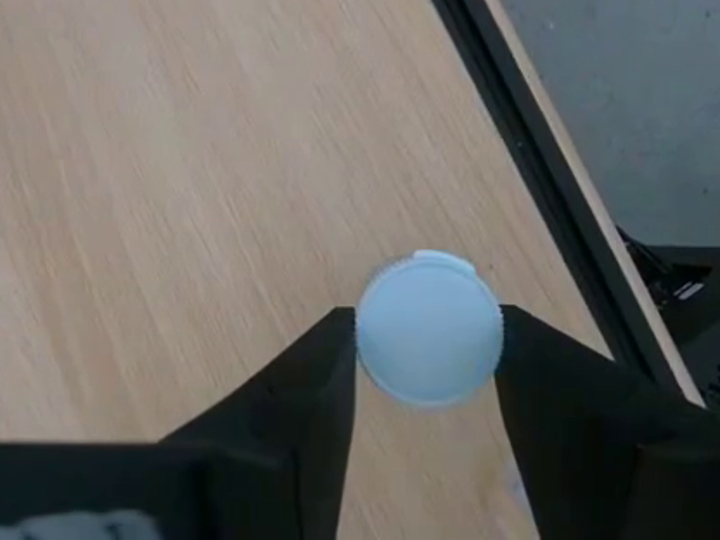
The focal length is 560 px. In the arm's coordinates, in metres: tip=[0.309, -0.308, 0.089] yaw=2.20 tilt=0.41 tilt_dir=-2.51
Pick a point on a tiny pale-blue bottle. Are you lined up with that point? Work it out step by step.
Tiny pale-blue bottle: pixel (430, 347)
Spot straight below the gripper: (422, 328)
Offset right in the picture ≈ 0.000 m
Offset up in the picture ≈ -0.001 m
Picture right, in the arm's axes = (cos(yaw), sin(yaw)) = (cos(2.20), sin(2.20)) = (-0.589, 0.808)
Picture up, in the arm's axes = (-sin(yaw), cos(yaw)) = (-0.808, -0.589)
Move = offset right · picture right + offset up · picture up = 0.000 · (-0.589, 0.808) + (-0.001) · (-0.808, -0.589) = (0.001, 0.001) m
Goal = tip + move = (0.309, -0.308) + (0.001, 0.001) = (0.310, -0.307) m
Distance to move = √(0.001² + 0.001²) = 0.001 m
Lined up (within 0.02 m)? 0.001 < 0.02, so yes
